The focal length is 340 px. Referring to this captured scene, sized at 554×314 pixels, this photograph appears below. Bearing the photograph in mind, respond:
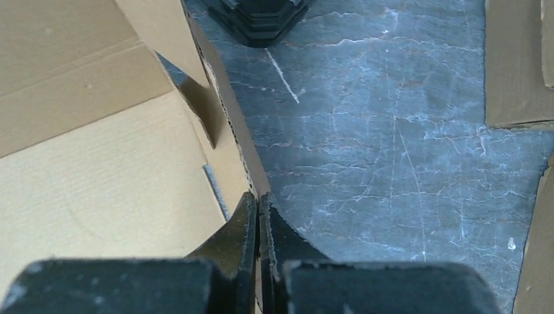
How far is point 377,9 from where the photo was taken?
259 millimetres

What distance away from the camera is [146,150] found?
9.49 inches

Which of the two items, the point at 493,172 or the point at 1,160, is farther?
the point at 493,172

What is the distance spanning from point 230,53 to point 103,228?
159 mm

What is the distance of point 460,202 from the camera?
26.3 centimetres

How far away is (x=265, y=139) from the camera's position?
9.82 inches

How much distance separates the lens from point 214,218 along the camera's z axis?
245mm

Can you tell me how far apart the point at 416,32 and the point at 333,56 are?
0.068 meters

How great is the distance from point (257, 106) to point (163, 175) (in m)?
0.086

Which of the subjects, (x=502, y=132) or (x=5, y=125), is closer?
(x=5, y=125)

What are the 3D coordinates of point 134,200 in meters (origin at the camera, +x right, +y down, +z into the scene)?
(-0.105, 0.032, 0.240)

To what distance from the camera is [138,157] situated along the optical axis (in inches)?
9.47

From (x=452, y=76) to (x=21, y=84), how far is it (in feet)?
0.936

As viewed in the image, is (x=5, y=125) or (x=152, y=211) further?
(x=152, y=211)

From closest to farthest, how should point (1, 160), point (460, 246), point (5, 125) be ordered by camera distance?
point (5, 125) < point (1, 160) < point (460, 246)

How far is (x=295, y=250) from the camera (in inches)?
3.28

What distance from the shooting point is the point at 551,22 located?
0.650ft

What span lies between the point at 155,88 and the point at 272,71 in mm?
86

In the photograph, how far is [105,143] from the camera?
238mm

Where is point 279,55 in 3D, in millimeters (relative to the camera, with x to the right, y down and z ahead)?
(2, -76, 251)

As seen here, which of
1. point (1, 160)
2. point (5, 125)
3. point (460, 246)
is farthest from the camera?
point (460, 246)

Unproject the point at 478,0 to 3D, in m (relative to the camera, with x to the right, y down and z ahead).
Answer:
(0.156, -0.121, 0.266)
